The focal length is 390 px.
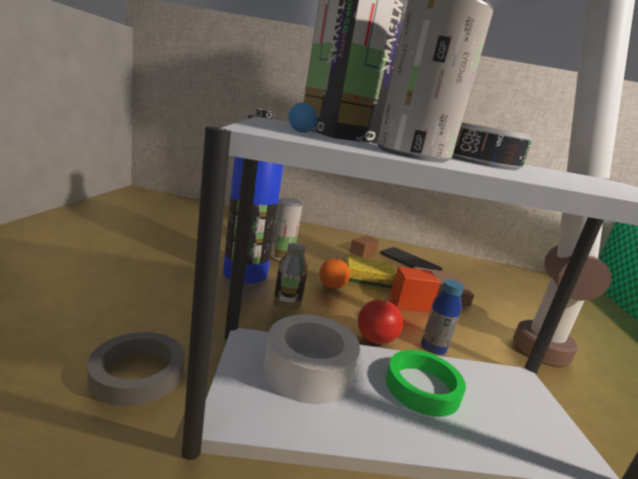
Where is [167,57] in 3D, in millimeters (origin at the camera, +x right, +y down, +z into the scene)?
(-414, -497, 1073)

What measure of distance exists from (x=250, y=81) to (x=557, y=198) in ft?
3.054

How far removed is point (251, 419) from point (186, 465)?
0.074 m

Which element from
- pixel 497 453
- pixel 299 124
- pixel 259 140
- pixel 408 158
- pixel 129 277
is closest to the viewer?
pixel 259 140

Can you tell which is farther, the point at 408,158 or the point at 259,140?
the point at 408,158

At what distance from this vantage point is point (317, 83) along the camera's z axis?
0.390m

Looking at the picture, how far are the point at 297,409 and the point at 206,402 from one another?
99mm

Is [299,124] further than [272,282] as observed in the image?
No

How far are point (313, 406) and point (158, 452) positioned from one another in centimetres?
16.4

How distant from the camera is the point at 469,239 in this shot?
43.73 inches

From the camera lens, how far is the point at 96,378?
1.388ft

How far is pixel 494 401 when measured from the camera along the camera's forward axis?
0.511 m

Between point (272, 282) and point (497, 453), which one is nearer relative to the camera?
point (497, 453)

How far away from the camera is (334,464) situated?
39.6cm

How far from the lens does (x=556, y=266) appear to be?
2.069ft

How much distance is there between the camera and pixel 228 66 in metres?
1.058

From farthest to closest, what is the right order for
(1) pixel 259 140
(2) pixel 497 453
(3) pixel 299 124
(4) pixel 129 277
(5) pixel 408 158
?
(4) pixel 129 277 > (2) pixel 497 453 > (3) pixel 299 124 > (5) pixel 408 158 > (1) pixel 259 140

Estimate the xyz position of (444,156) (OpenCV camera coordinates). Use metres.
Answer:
(0.104, -0.069, 0.324)

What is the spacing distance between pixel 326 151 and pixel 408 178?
0.066 m

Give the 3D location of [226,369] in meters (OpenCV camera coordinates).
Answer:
(-0.113, 0.159, 0.482)

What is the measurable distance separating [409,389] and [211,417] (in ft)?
0.749

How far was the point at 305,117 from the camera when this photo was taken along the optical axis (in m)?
0.353

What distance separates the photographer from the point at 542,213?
1.061 metres
